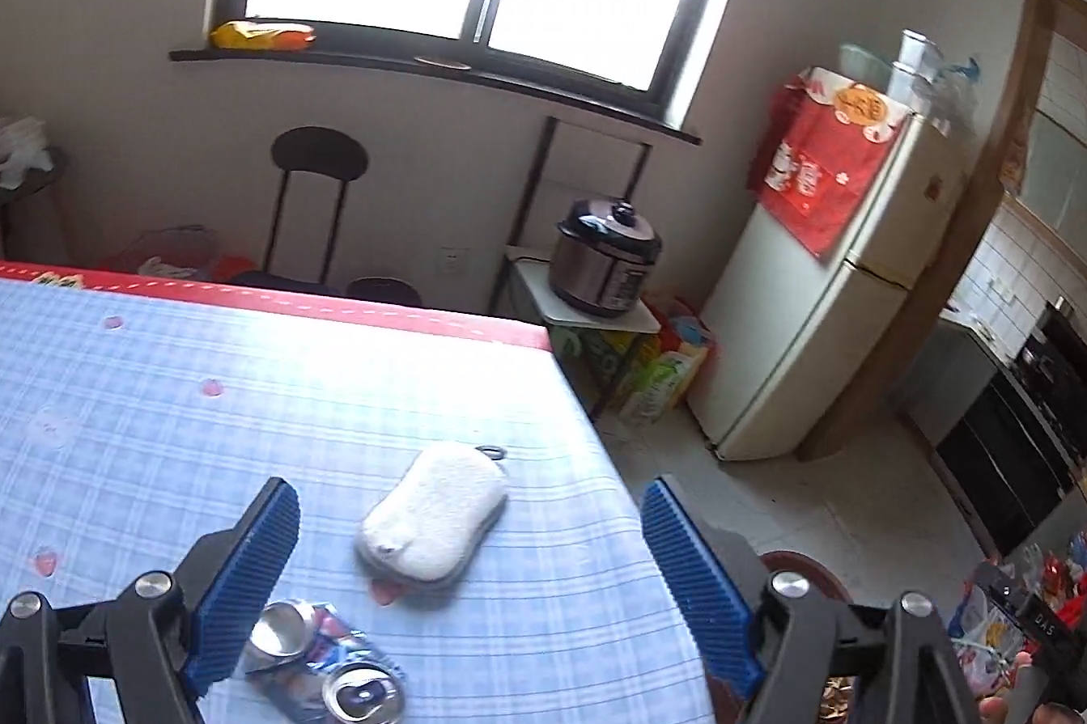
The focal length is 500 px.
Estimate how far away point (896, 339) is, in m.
1.36
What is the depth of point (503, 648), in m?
0.34
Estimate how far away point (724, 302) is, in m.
1.64
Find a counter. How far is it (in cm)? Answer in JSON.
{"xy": [68, 417], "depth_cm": 38.1}
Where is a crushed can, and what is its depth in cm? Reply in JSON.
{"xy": [331, 676], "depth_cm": 27.6}
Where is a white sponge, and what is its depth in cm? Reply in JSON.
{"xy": [436, 522], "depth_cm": 39.6}
